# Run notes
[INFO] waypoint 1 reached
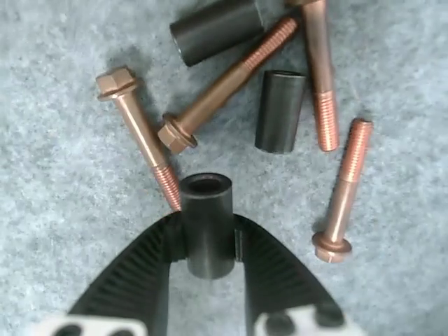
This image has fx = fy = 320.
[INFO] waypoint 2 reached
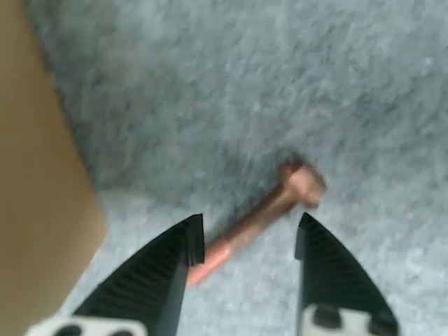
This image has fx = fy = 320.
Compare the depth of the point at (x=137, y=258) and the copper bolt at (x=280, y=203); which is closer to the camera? point at (x=137, y=258)
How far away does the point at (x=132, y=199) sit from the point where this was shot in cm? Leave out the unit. 13.7
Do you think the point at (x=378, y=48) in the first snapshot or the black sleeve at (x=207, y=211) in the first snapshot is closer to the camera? black sleeve at (x=207, y=211) in the first snapshot
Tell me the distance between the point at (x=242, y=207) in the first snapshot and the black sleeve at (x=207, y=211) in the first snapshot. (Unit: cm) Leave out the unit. 6.3
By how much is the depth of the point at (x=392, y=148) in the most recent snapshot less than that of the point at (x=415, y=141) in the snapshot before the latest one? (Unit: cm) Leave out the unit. 3.8
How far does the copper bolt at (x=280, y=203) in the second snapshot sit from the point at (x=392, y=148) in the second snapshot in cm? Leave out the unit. 4.7
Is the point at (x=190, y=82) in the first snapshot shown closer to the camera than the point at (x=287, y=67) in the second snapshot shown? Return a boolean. False
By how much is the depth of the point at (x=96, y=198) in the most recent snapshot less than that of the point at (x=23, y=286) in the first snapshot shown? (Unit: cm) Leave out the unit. 5.0
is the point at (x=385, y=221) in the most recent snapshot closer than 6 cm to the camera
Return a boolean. False
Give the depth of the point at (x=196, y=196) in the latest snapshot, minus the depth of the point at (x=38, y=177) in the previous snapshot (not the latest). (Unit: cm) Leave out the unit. -2.7
